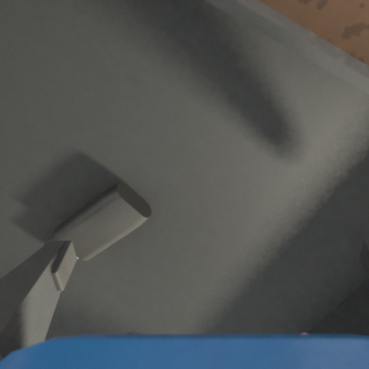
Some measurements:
Operator: Please compute the straight-line distance between the USB stick at pixel column 103, row 221 and the tray at pixel column 195, row 144.
Robot: About 44mm
Operator: what depth is point column 90, row 301 at
Robot: About 180mm
Operator: Now find how far point column 250, row 187 is from point column 90, row 301.
Robot: About 99mm
Operator: Point column 137, row 244 and point column 196, row 31: which of them is farther from the lens?
Robot: Point column 137, row 244
Operator: which one is more distant the USB stick at pixel column 103, row 221 or point column 201, row 299
Robot: Point column 201, row 299
Operator: Point column 250, row 187 or point column 49, row 26: which one is nearer the camera?
Robot: Point column 49, row 26
Operator: please estimate depth for the tray at pixel column 195, row 144
Robot: About 126mm
